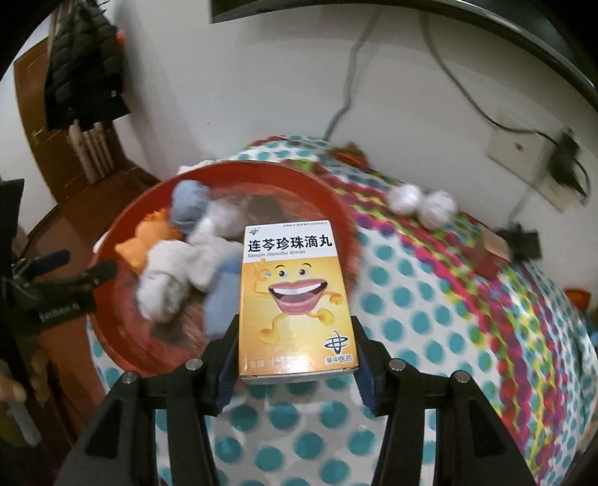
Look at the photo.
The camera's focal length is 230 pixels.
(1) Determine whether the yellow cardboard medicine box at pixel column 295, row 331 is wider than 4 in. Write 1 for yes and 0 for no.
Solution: 0
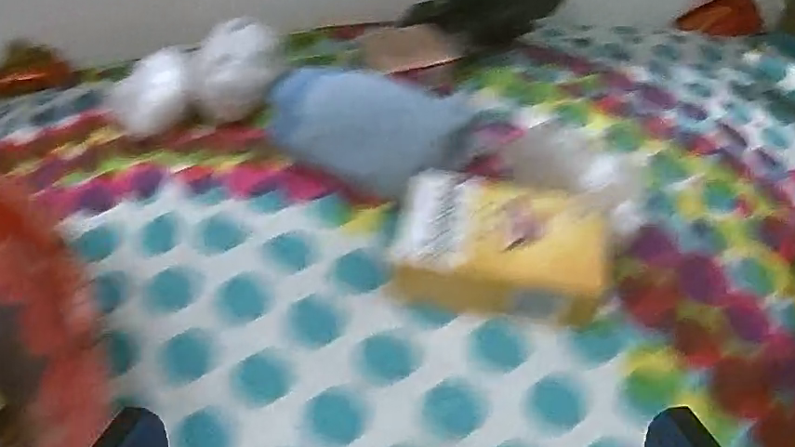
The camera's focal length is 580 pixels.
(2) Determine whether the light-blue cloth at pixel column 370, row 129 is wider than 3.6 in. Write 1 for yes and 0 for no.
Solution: 0
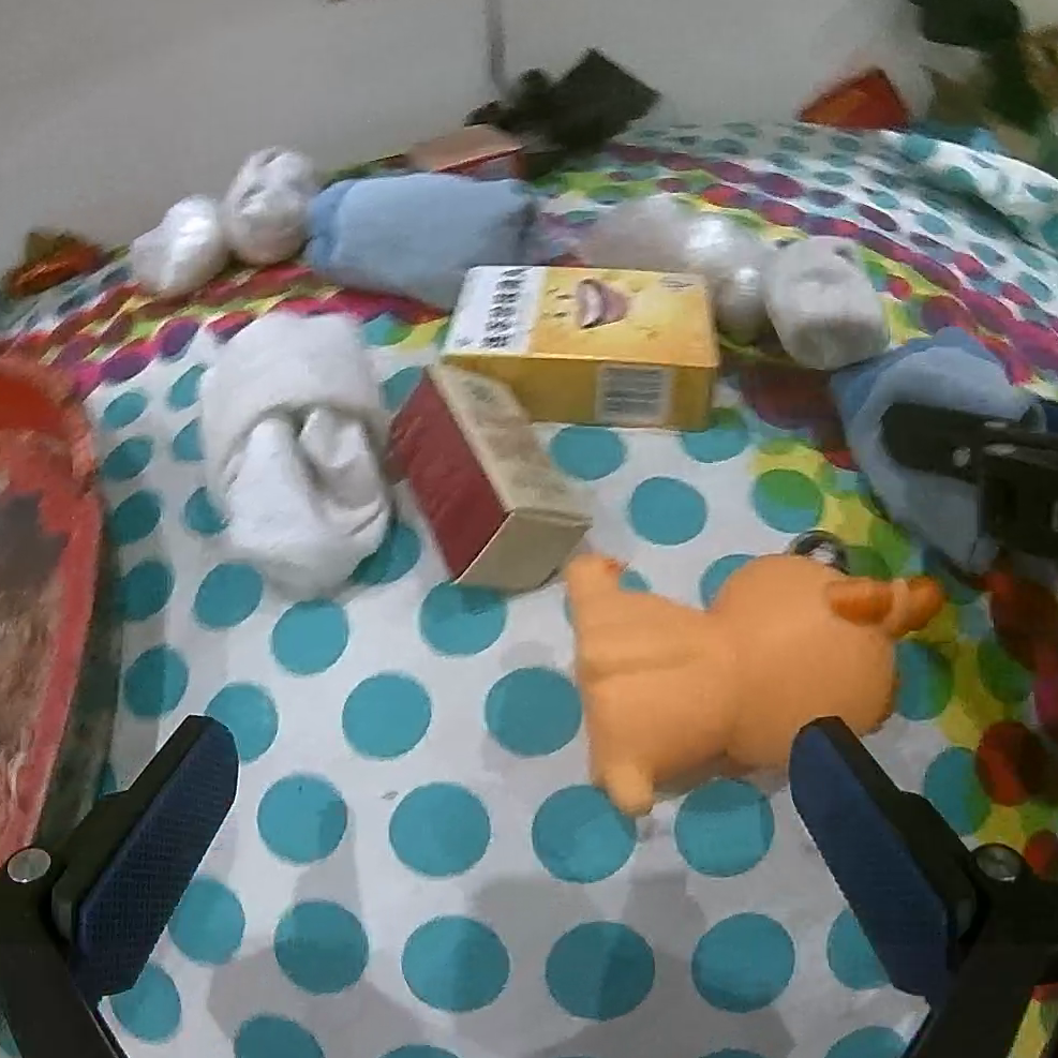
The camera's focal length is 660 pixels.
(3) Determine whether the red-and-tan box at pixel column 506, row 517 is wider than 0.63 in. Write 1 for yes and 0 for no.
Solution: 1
